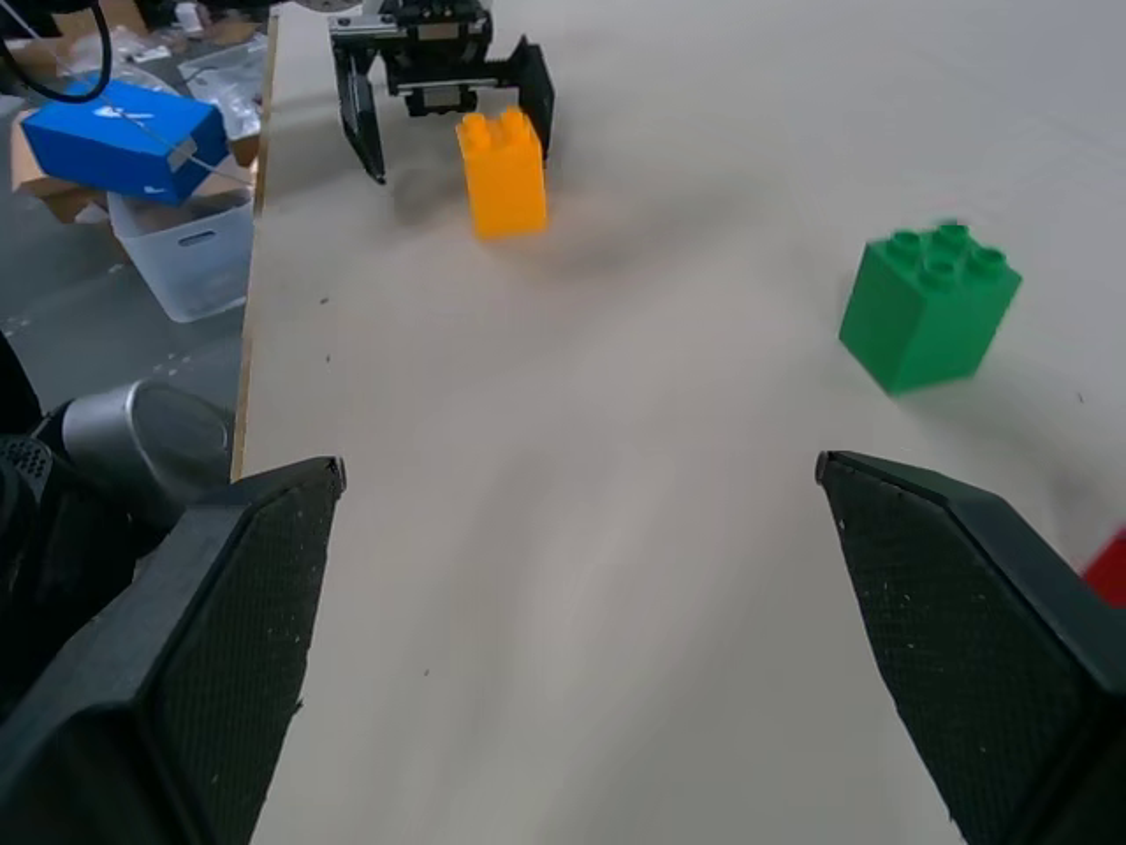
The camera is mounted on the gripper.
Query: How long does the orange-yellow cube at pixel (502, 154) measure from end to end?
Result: I'd guess 4.3 cm.
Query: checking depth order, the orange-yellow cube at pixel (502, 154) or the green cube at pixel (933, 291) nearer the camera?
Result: The green cube is nearer.
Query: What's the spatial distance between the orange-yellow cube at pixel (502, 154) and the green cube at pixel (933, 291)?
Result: Estimated: 15.9 cm.
